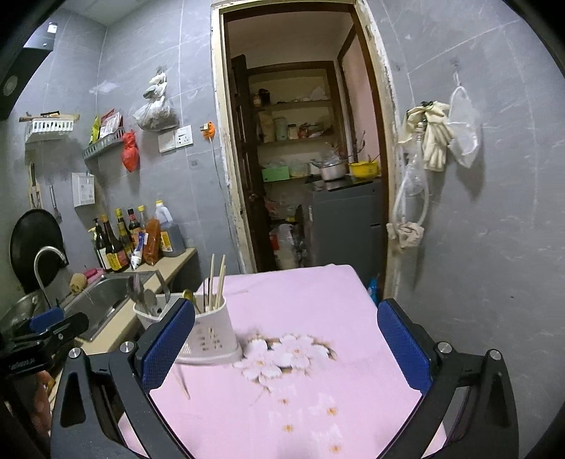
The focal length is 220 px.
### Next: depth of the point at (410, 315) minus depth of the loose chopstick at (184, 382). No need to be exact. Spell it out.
Seventy-one centimetres.

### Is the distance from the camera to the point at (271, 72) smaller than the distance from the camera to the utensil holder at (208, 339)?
No.

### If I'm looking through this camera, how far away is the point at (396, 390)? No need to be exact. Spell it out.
Twenty-four centimetres.

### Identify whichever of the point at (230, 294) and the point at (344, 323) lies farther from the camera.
The point at (230, 294).

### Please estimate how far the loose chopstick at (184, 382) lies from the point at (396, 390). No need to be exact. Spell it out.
Thirty-six centimetres.

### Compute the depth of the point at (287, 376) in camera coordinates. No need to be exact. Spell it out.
Thirty-one centimetres.

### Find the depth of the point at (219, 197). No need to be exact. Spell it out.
Eighty-nine centimetres.

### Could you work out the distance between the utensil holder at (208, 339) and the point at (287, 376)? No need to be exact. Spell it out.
Fifteen centimetres.

